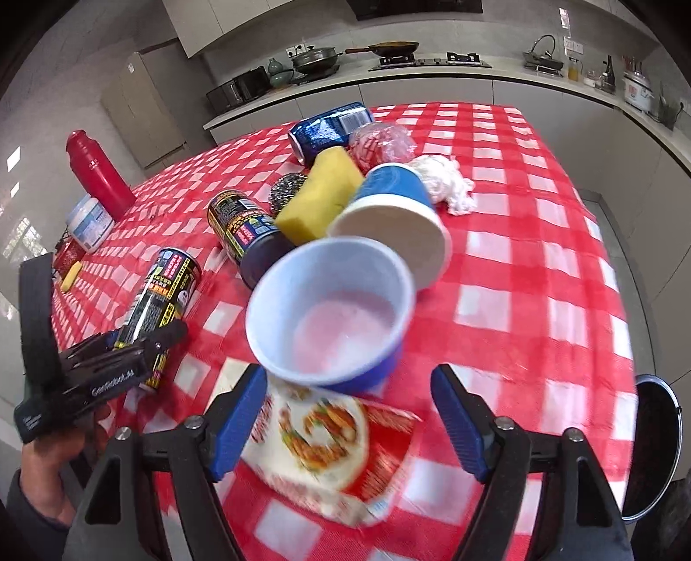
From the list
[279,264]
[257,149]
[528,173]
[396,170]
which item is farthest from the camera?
[257,149]

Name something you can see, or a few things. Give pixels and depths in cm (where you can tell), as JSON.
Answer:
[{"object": "yellow sponge", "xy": [321, 201], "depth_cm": 17.5}, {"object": "blue paper cup", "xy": [331, 310], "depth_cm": 15.3}, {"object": "dark bin", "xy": [651, 441]}]

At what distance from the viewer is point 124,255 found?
0.393 m

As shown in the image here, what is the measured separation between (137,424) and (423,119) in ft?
1.801

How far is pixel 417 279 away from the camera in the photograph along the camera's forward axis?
0.166m

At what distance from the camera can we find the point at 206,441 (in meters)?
0.062

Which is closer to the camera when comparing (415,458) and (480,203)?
(415,458)

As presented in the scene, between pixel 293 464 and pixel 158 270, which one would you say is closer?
pixel 293 464

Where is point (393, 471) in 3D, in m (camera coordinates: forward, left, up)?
(0.089, -0.020, -0.078)

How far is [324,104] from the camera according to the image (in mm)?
1455

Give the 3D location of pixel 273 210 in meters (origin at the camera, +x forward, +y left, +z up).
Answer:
(0.214, 0.060, 0.059)

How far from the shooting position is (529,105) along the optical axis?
39.59 inches

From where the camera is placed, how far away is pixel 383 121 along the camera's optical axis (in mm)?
405

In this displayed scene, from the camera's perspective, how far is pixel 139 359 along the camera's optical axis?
0.418ft

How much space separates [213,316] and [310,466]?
0.518 ft

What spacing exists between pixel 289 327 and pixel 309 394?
4.2 centimetres

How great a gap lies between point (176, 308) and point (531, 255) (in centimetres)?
29.0

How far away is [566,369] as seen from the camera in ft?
0.364
